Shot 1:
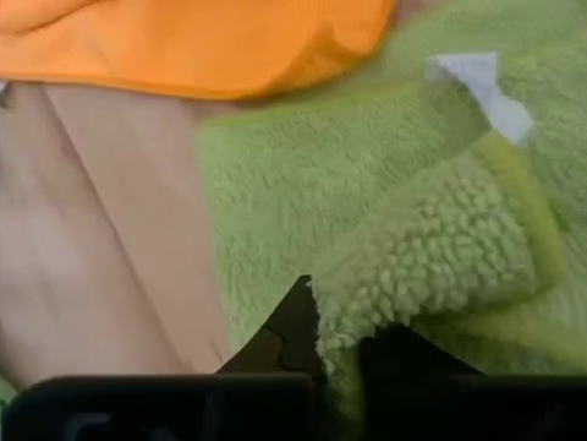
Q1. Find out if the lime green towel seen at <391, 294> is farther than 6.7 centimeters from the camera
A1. yes

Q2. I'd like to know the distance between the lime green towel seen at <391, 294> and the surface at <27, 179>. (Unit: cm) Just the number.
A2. 24.4

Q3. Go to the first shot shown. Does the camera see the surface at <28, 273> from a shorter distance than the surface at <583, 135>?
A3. no

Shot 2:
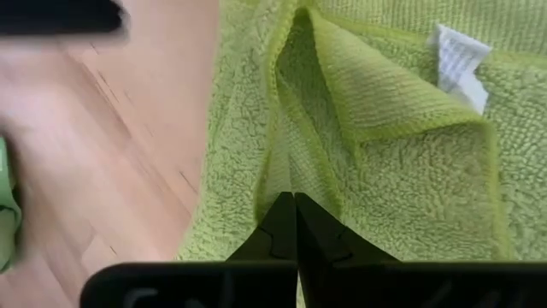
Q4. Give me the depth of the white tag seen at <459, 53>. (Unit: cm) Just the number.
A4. 10.1

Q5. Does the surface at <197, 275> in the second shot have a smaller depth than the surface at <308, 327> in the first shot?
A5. yes

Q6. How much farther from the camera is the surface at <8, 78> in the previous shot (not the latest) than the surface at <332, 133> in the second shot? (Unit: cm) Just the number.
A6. 12.7

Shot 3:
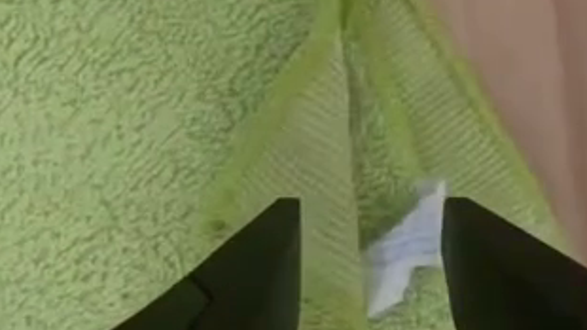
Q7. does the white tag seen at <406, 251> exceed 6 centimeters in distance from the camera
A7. yes

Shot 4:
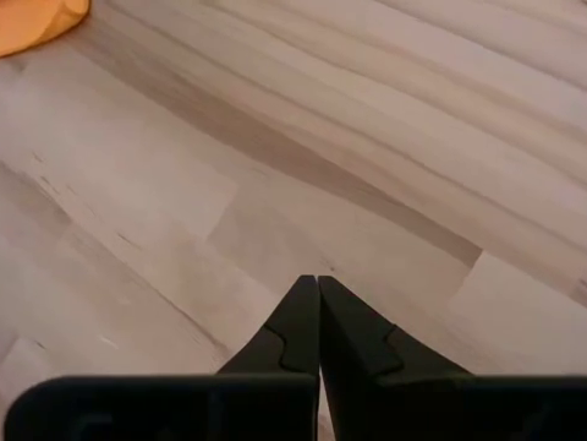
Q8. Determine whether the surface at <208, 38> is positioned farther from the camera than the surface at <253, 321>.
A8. yes

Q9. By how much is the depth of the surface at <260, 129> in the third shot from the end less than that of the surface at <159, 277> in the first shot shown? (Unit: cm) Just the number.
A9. 5.1

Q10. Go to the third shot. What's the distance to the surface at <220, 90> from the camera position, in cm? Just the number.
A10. 14.4

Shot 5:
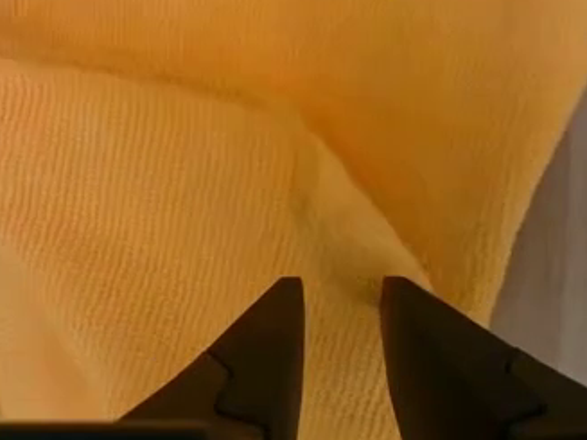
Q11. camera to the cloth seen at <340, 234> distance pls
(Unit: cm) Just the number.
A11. 12.7

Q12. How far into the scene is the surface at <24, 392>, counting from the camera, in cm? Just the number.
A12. 15.9

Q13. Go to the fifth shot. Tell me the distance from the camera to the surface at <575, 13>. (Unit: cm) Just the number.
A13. 11.0

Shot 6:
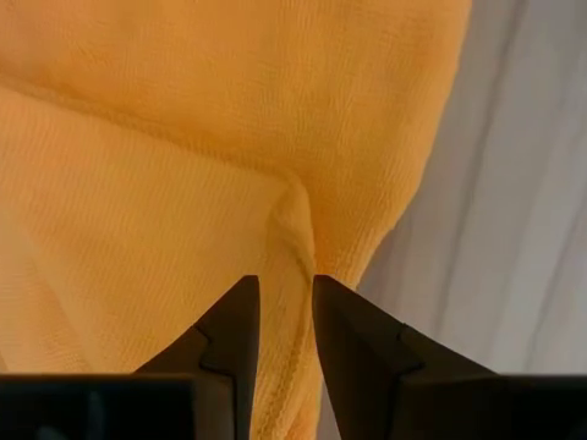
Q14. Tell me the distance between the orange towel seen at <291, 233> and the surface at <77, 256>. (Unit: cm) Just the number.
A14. 7.7

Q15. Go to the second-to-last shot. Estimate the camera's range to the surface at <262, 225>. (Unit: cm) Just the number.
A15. 13.2

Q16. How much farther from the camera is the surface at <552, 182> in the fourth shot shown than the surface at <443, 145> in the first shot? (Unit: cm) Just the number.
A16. 11.3

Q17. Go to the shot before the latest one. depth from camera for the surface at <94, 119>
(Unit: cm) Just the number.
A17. 13.5

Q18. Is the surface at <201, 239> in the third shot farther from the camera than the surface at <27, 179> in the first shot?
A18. no

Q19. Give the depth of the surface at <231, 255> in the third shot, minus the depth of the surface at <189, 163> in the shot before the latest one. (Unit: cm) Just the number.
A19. -5.0

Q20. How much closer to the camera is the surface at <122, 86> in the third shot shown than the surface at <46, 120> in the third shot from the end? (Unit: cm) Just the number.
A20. 18.5

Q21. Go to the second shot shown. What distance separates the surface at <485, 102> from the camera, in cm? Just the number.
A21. 10.0

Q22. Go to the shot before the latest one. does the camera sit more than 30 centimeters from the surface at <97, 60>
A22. no

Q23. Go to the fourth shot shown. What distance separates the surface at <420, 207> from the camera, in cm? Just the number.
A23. 25.1

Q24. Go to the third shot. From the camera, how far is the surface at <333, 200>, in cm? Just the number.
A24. 14.0

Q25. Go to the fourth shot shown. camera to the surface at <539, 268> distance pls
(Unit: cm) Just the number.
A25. 22.9

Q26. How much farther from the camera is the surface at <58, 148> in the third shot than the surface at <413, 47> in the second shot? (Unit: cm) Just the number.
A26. 4.6

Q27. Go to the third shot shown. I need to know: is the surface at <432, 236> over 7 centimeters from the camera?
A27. yes

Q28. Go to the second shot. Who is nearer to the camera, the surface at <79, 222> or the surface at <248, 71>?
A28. surface at <248, 71>

